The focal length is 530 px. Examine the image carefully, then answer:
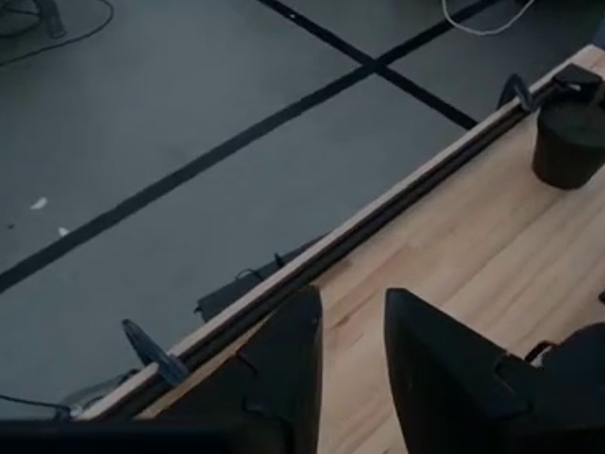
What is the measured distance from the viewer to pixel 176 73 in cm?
243.0

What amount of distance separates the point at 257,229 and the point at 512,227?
3.936 feet

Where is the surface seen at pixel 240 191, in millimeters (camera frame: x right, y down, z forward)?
(-226, -129, 1958)

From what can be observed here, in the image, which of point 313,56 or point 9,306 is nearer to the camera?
point 9,306

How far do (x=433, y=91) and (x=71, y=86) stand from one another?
160.8 centimetres

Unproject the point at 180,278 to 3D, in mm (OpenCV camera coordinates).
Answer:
(-393, 166, 1711)

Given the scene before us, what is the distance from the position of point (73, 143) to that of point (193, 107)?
0.506m

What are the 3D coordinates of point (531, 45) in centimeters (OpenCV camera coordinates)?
(111.8, -88.6, 257.4)

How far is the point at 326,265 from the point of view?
685 millimetres

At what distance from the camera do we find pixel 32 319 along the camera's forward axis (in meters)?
1.617

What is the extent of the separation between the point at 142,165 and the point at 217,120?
0.376 meters

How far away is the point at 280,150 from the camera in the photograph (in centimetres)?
209.5

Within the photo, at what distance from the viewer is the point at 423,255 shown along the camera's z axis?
69.8 centimetres

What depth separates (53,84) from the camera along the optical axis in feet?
7.776

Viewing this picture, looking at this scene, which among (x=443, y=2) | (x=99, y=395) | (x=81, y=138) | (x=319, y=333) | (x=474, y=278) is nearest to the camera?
(x=319, y=333)

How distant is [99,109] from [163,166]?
0.482 meters

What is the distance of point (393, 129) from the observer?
217.0 centimetres

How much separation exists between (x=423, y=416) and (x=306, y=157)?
6.606ft

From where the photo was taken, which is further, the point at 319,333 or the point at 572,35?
the point at 572,35

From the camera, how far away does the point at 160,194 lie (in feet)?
6.389

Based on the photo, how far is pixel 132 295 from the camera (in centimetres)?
167.1

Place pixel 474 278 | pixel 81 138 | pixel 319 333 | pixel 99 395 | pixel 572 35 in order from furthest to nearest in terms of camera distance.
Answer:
pixel 572 35 → pixel 81 138 → pixel 99 395 → pixel 474 278 → pixel 319 333

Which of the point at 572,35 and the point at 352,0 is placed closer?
the point at 572,35
